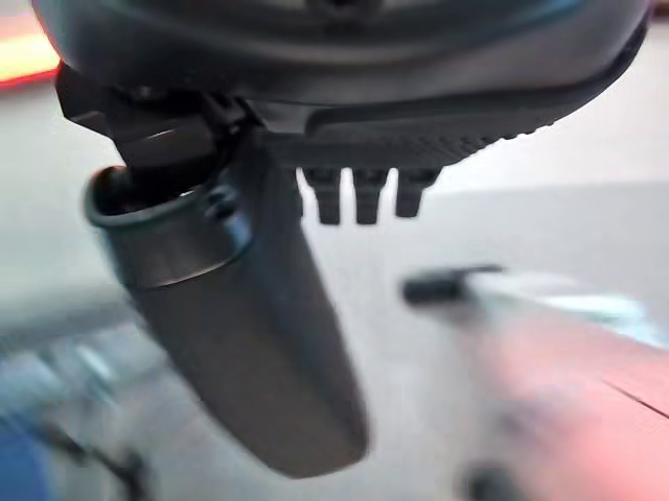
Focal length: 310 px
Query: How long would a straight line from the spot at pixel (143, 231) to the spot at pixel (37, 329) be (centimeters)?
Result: 86.1
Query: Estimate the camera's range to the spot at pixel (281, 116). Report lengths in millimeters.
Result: 61
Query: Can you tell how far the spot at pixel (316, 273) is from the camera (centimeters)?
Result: 7.8
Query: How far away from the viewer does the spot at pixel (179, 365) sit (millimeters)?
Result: 66
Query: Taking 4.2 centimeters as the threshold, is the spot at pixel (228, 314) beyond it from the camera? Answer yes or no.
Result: Yes
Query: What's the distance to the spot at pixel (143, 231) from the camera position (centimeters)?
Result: 5.4
